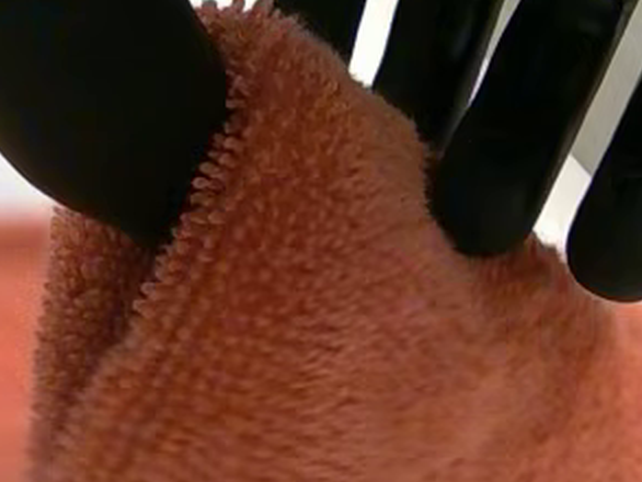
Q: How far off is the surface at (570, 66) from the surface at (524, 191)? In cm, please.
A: Straight line: 1.9 centimeters.
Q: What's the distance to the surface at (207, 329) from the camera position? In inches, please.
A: 4.1 inches, roughly.
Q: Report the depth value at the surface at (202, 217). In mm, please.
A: 102 millimeters.
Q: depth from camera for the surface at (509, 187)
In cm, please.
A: 11.9 centimeters.
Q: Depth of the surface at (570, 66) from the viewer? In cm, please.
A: 12.1 centimeters, roughly.
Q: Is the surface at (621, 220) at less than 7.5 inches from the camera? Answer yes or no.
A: yes
